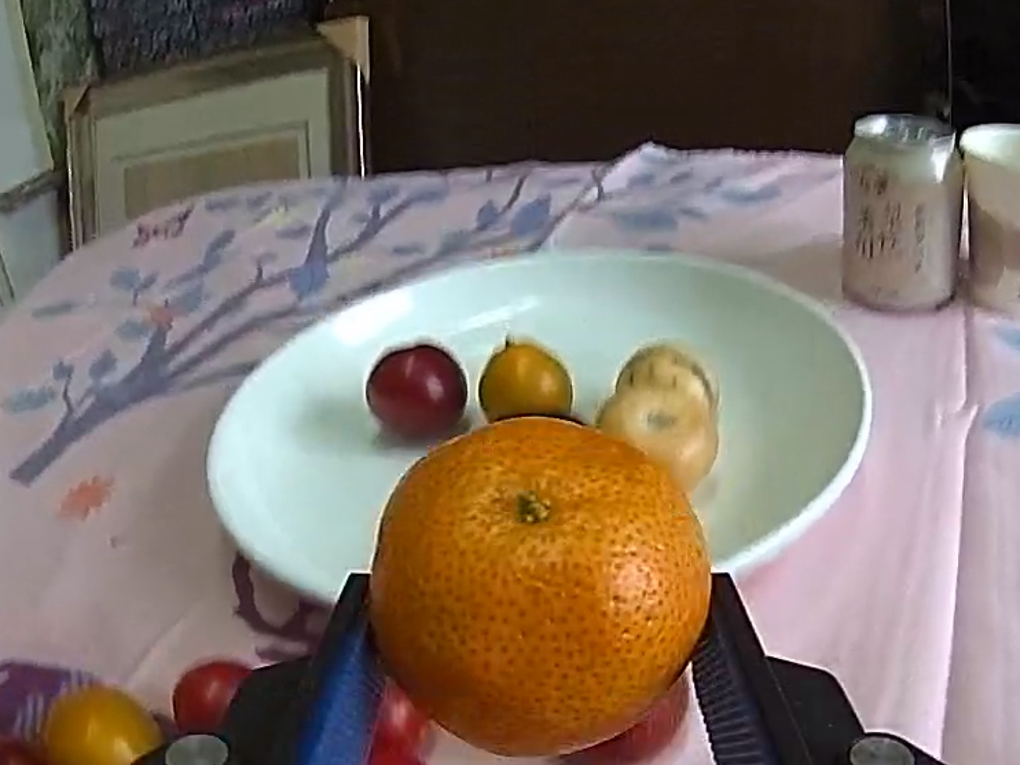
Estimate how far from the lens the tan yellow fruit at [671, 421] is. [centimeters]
28.7 centimeters
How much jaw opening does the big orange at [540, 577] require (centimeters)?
4.1 centimeters
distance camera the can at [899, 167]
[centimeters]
37.6 centimeters
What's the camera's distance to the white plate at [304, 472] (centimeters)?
33.6 centimeters
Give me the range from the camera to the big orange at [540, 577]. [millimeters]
93 millimeters
